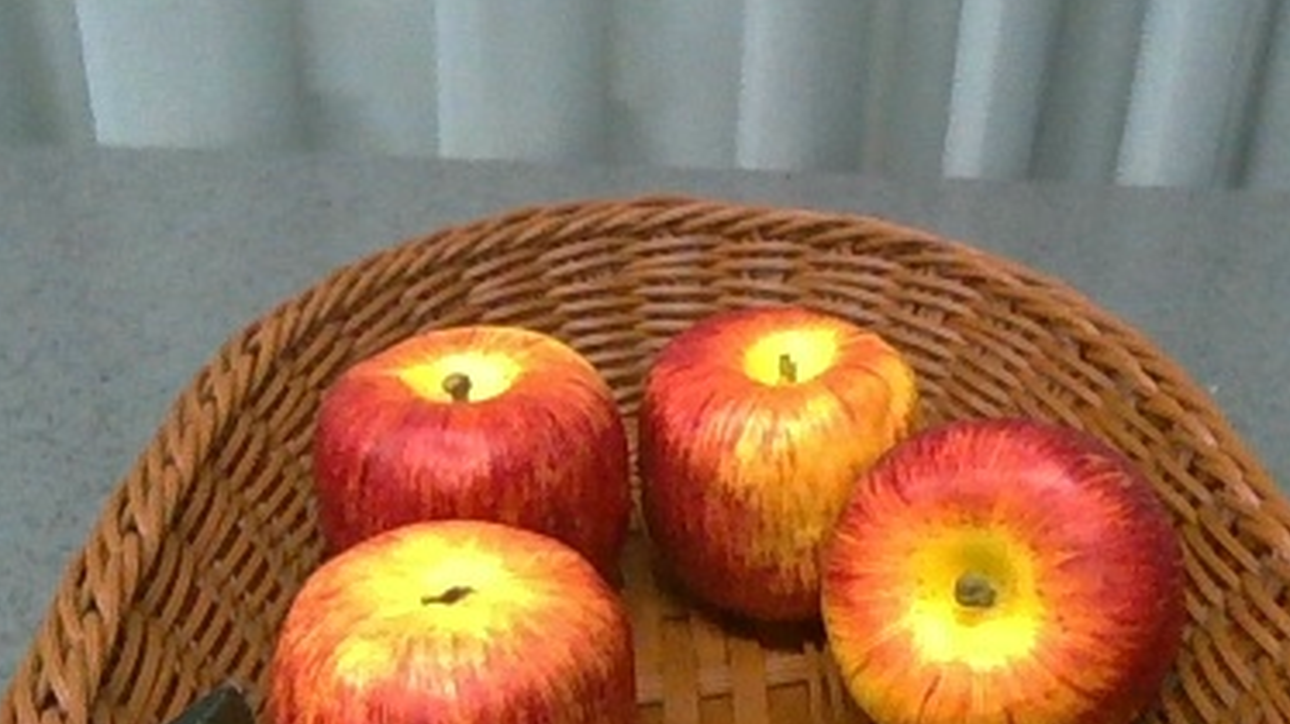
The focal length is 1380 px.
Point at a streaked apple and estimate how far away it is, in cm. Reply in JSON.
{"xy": [1001, 580], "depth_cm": 26.0}
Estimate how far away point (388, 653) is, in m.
0.231
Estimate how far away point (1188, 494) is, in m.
0.310
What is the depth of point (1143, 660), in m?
0.255
